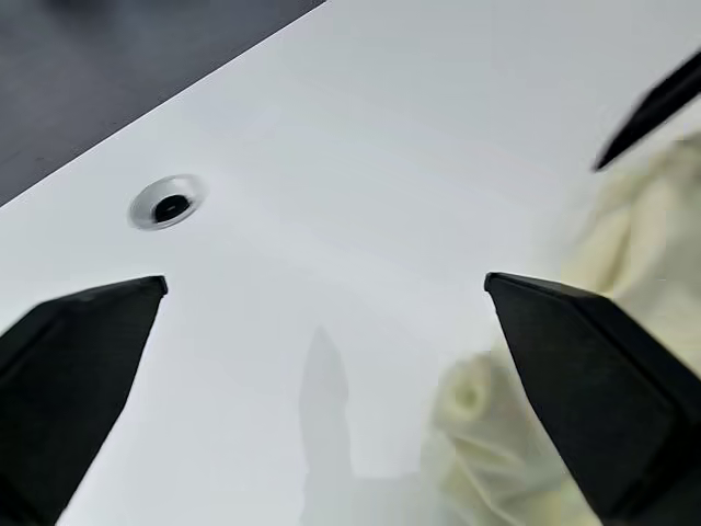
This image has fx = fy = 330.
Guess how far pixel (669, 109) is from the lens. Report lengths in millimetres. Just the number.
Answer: 157
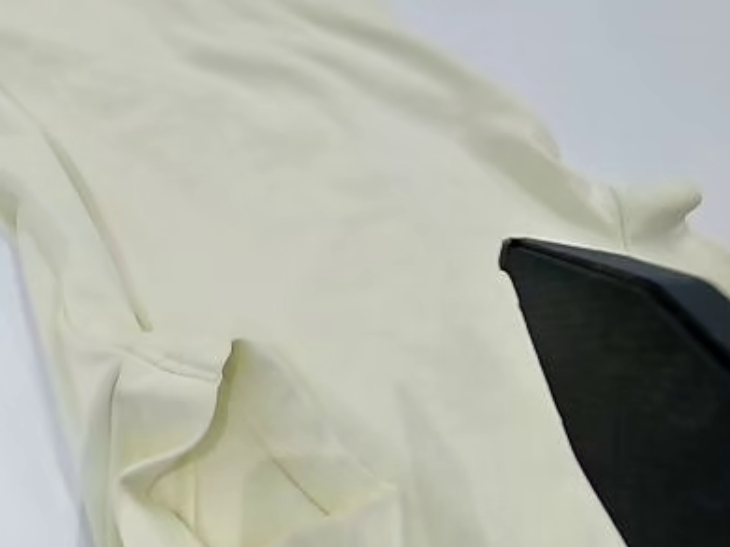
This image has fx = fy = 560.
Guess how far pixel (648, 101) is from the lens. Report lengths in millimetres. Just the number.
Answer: 438
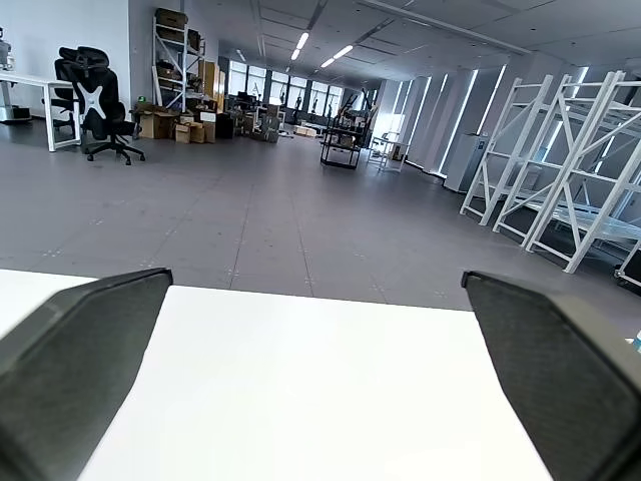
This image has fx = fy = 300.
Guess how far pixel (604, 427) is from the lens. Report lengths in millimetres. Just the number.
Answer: 51
